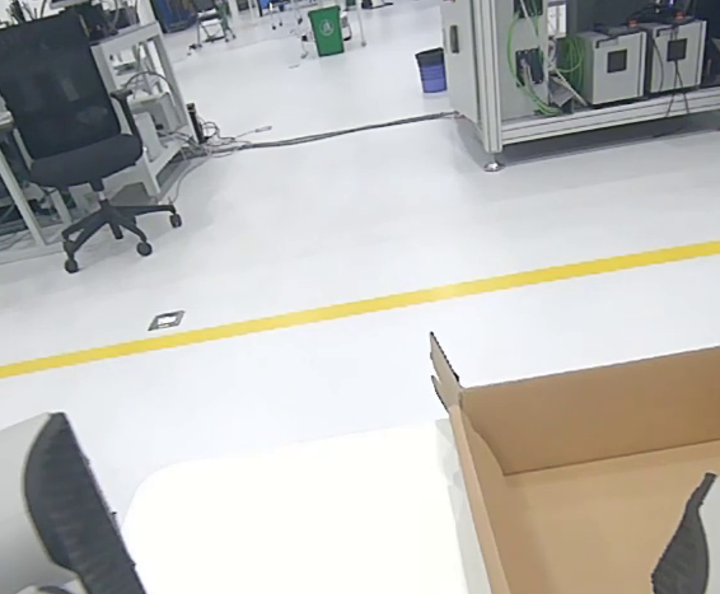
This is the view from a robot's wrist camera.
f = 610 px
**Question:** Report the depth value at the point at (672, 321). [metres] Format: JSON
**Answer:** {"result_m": 1.811}

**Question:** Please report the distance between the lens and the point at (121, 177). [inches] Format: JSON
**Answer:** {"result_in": 141.2}

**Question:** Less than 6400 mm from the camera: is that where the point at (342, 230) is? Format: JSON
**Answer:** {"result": true}

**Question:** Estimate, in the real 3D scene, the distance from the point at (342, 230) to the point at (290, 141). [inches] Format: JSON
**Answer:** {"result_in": 61.3}

